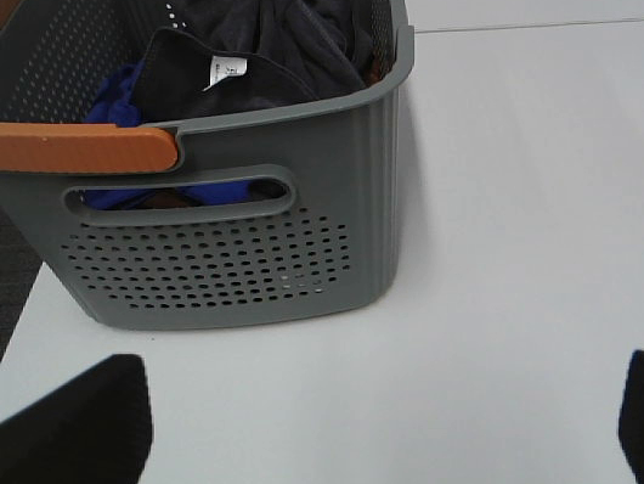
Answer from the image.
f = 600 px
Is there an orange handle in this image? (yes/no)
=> Yes.
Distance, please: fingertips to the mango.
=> There isn't a mango in this view.
